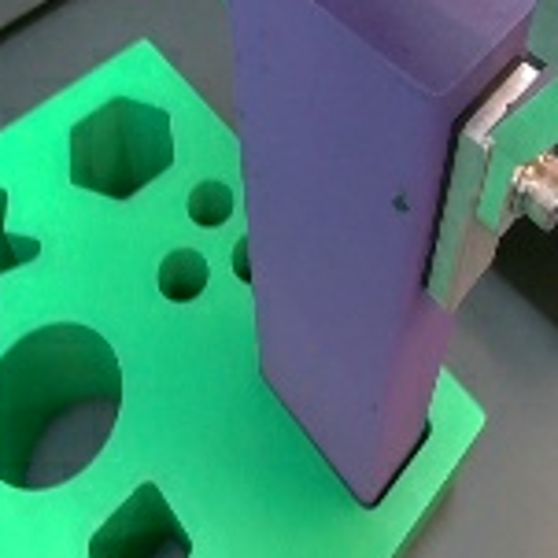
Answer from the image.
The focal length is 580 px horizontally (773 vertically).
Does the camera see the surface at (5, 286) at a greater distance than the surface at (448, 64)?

yes

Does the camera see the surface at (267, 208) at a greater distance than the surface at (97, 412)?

no

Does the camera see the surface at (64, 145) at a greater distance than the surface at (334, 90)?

yes

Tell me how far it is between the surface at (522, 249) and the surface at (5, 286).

about 236 mm

